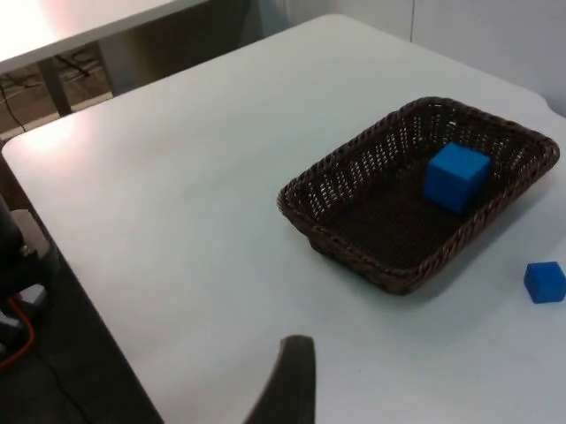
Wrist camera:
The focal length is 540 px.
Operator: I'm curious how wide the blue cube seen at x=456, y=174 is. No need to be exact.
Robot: around 6 centimeters
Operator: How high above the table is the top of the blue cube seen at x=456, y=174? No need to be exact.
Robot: around 7 centimeters
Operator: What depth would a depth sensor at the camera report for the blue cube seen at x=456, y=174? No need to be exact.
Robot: around 60 centimeters
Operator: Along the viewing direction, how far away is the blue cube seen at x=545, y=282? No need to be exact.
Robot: around 53 centimeters
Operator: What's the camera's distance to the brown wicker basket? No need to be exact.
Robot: around 66 centimeters
